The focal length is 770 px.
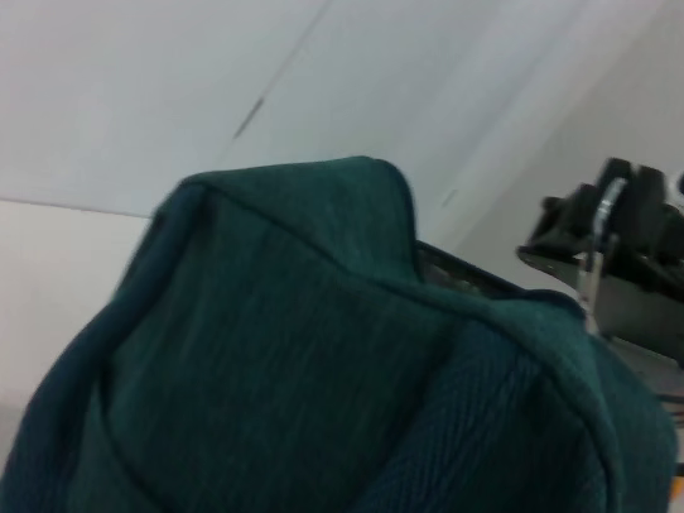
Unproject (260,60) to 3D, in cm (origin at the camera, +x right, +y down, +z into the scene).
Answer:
(-7.1, -17.1, 67.5)

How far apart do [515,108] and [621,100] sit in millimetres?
477

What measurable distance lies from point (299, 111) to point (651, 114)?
46.31 inches

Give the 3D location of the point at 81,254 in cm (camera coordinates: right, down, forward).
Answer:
(-19.4, -0.1, 57.0)

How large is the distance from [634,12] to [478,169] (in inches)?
17.21

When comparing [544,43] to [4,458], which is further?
[544,43]

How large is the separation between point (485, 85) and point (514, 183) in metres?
0.656

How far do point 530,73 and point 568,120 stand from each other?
493mm

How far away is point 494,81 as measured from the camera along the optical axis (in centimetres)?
118.2

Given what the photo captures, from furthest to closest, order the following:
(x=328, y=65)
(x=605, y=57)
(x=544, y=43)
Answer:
(x=605, y=57) > (x=544, y=43) > (x=328, y=65)

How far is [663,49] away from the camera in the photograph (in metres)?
1.700

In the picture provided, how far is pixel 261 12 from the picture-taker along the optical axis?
2.068ft

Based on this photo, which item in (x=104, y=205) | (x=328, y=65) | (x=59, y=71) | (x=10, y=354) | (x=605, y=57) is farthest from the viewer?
(x=605, y=57)

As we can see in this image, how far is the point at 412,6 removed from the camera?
0.819m

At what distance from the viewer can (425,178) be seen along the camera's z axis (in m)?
1.257

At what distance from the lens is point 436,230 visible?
1.539 meters

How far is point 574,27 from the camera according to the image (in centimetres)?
129.7

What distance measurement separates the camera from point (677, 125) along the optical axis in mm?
1696

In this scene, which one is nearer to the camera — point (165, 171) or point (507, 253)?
point (165, 171)

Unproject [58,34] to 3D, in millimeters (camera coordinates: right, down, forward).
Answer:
(-179, -140, 490)

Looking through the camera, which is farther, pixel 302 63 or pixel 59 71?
pixel 302 63

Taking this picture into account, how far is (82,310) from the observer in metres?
0.508

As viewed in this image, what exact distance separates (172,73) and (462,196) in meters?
0.987
